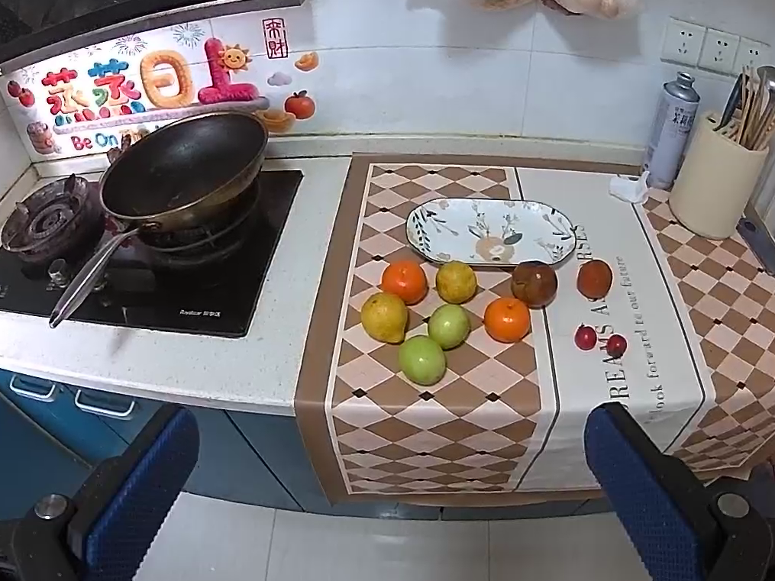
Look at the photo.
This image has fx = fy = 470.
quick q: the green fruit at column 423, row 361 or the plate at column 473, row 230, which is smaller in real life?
green fruit
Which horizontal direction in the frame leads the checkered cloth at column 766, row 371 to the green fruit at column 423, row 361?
left
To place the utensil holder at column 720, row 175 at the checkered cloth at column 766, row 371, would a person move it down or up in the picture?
down
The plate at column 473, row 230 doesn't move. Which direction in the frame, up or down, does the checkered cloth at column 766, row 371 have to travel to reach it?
up
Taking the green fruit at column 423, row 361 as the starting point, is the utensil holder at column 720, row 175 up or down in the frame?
up
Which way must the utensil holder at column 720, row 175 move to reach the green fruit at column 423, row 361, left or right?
left
